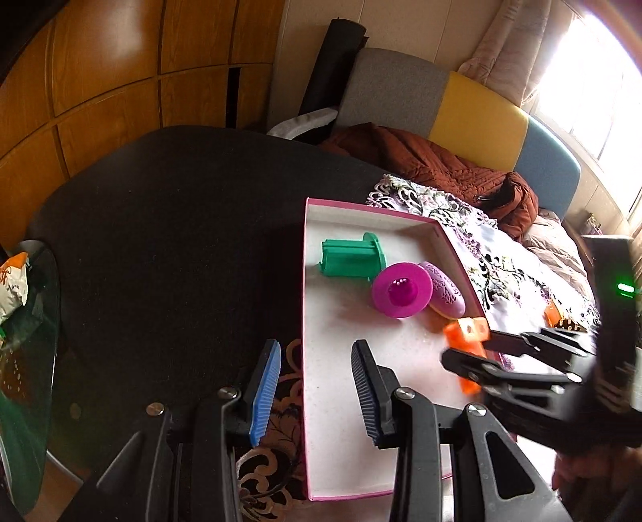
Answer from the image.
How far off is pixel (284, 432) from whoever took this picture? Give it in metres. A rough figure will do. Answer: roughly 0.15 metres
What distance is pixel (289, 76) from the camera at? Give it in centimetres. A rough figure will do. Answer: roughly 101 centimetres
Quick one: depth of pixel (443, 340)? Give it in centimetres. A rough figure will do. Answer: roughly 22 centimetres
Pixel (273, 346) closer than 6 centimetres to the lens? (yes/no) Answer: no
